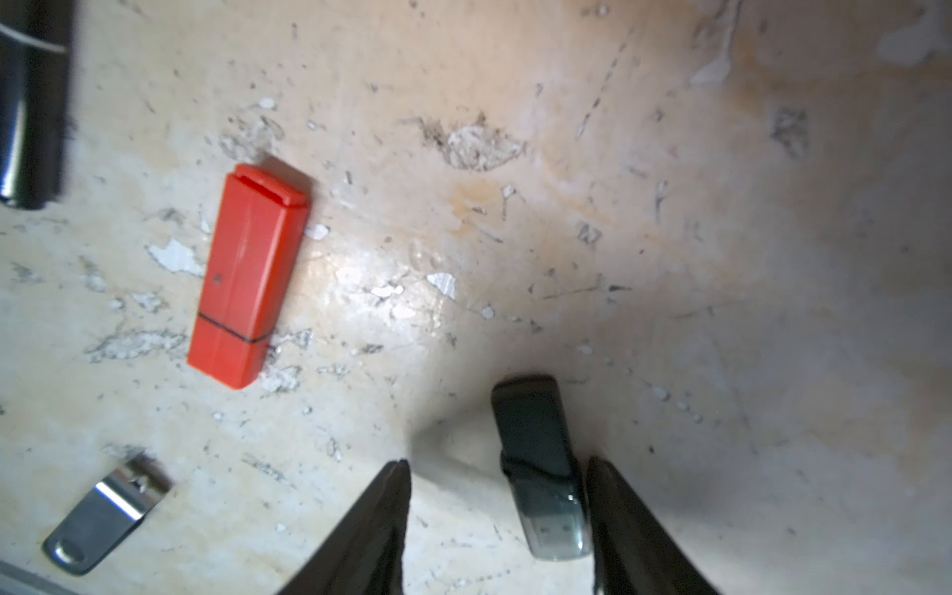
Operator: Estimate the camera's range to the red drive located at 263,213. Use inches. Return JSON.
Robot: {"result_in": 3.0}
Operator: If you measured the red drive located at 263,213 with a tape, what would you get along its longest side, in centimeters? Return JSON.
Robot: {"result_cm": 5.4}
